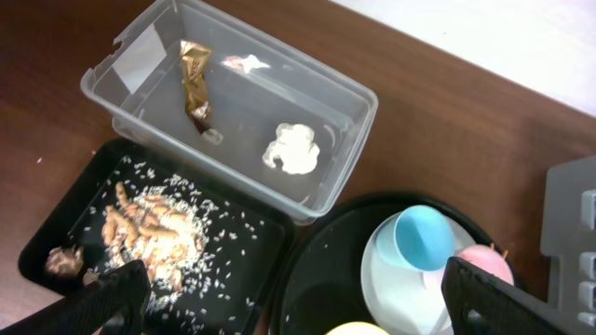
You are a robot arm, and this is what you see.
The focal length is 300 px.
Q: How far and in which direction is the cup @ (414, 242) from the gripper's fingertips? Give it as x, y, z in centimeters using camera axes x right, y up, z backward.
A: 14.7, -5.9, -28.2
